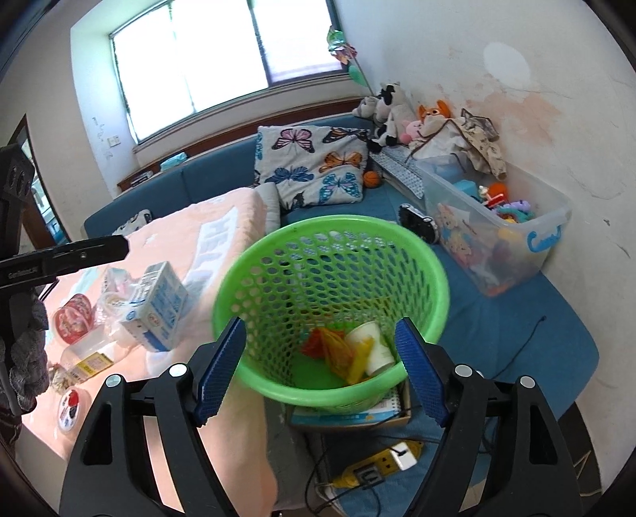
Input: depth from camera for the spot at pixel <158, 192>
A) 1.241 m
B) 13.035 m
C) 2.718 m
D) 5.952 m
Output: A)
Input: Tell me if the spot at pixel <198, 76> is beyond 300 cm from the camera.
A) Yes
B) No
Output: B)
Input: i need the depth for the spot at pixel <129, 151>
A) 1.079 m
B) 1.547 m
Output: B)
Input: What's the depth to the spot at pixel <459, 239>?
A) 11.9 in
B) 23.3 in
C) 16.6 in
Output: B)
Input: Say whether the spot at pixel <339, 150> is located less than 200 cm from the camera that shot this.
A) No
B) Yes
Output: B)
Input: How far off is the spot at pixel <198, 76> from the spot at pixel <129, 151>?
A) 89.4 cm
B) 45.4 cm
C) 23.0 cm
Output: A)
